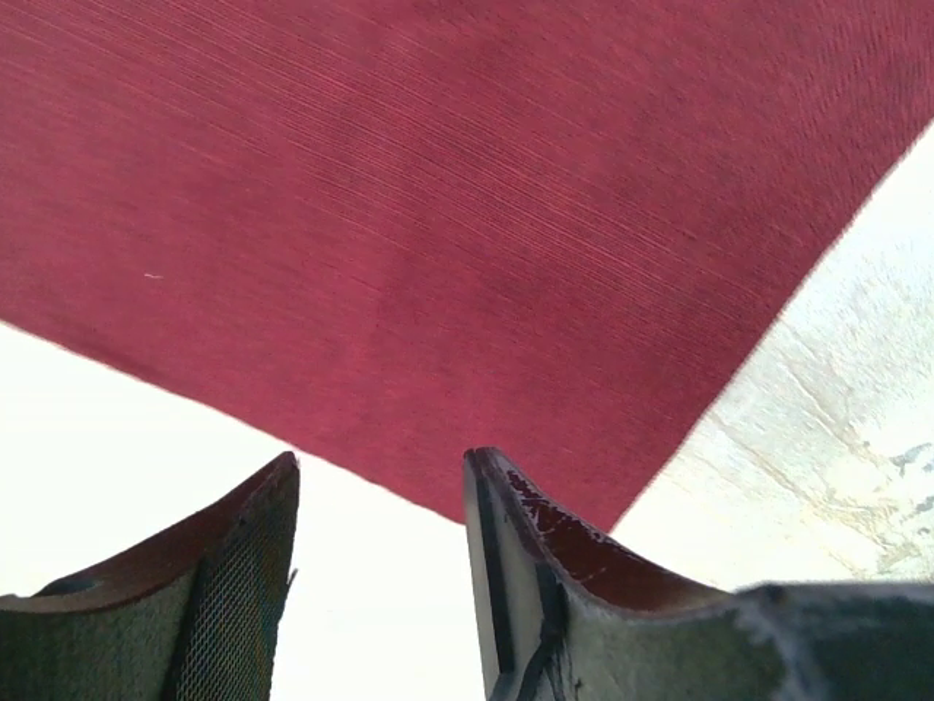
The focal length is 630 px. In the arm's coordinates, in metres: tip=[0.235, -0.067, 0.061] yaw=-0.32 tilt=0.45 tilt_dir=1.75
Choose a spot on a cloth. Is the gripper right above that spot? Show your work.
Cloth: at (438, 227)
Spot straight below the gripper: (438, 364)
Offset right in the image ≈ -0.001 m
Offset up in the image ≈ 0.043 m
Image right, in the arm's axes = (cos(yaw), sin(yaw)) = (cos(-0.32), sin(-0.32)) = (0.949, -0.315)
Image up, in the arm's axes = (-sin(yaw), cos(yaw)) = (0.315, 0.949)
Move = offset right * image right + offset up * image up = -0.001 * (0.949, -0.315) + 0.043 * (0.315, 0.949) = (0.013, 0.041) m
Goal = tip + move = (0.235, -0.067) + (0.013, 0.041) = (0.248, -0.026) m
Distance to move = sqrt(0.013^2 + 0.041^2) = 0.043 m
Lined up (within 0.02 m)? 0.043 >= 0.02, so no
